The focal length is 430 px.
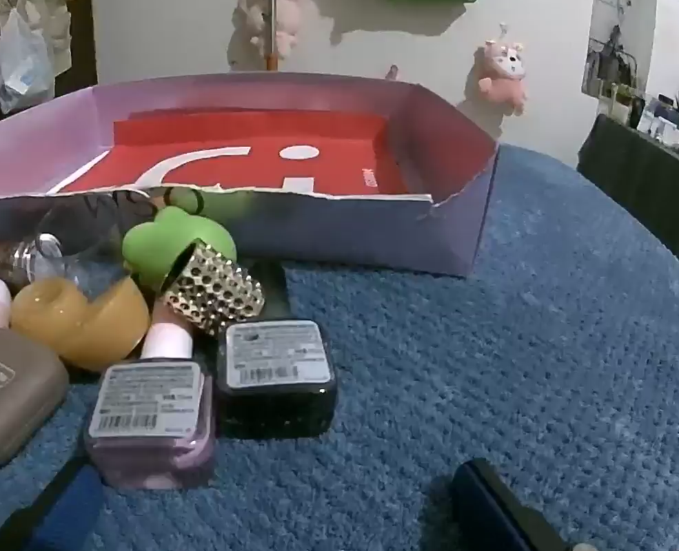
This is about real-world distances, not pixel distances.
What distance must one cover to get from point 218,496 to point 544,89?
1.600m

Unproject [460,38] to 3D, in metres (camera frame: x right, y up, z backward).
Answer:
(0.428, 0.806, -1.226)

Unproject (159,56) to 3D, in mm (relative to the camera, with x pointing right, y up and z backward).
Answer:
(-598, 818, -1277)

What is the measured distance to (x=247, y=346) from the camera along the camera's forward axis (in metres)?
0.123

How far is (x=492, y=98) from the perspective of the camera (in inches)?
49.06

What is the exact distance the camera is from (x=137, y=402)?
99 mm

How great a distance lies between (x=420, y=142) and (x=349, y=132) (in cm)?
7.5

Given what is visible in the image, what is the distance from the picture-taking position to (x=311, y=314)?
0.169 m

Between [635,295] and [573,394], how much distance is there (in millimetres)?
129

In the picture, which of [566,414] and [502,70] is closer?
[566,414]

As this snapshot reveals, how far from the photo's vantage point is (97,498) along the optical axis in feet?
0.282

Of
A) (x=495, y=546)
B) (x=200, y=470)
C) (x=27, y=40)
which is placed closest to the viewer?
(x=495, y=546)

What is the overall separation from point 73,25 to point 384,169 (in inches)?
55.97

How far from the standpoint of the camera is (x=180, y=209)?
0.557 feet

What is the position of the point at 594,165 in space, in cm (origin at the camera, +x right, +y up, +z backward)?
(94.1, 43.4, -131.8)

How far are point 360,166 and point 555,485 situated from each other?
0.268 m

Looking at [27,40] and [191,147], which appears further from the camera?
[27,40]

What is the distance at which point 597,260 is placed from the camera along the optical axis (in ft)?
0.829

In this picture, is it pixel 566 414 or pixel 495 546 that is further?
pixel 566 414

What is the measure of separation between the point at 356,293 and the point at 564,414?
10.1 cm

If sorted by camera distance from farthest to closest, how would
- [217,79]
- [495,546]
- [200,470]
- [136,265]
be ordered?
[217,79], [136,265], [200,470], [495,546]

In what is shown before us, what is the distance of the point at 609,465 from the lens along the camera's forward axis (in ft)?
0.384

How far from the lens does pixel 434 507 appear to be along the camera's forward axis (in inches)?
4.05
